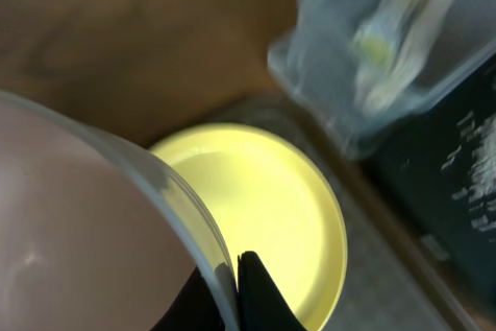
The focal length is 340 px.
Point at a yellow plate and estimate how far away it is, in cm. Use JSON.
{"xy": [261, 186], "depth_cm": 29.4}
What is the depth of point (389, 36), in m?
0.327
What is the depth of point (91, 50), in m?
0.330
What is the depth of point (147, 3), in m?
0.354
